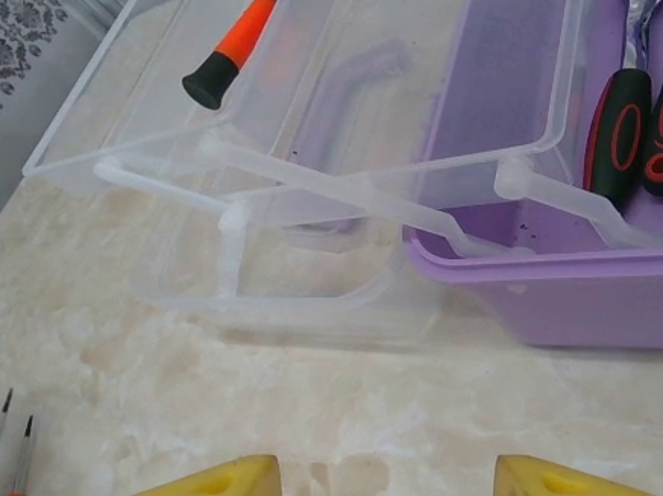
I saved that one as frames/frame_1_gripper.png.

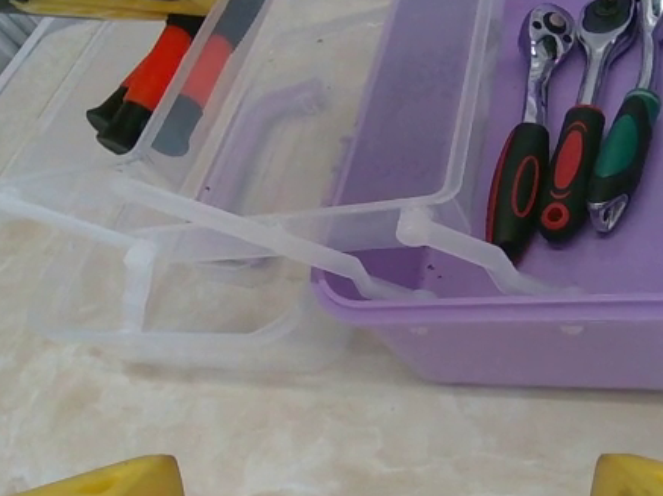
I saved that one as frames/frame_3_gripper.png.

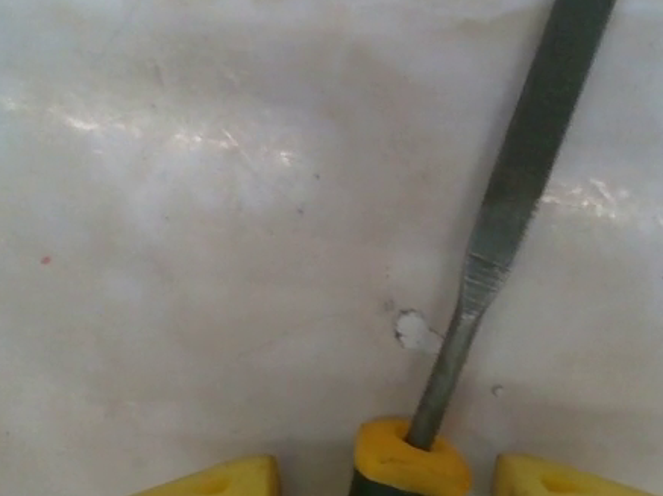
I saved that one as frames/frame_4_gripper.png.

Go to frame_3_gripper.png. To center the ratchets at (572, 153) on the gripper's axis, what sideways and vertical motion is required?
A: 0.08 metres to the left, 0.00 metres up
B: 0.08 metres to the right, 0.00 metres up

B: 0.08 metres to the right, 0.00 metres up

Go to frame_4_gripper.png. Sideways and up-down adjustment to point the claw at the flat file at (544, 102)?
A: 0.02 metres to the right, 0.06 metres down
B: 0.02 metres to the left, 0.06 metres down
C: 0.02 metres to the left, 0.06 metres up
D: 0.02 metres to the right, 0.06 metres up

D: 0.02 metres to the right, 0.06 metres up

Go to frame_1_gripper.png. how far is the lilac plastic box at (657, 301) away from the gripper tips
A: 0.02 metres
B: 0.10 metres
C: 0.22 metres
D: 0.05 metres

B: 0.10 metres

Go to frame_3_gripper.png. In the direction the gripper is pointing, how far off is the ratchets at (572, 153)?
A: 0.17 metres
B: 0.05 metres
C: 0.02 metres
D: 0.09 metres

A: 0.17 metres

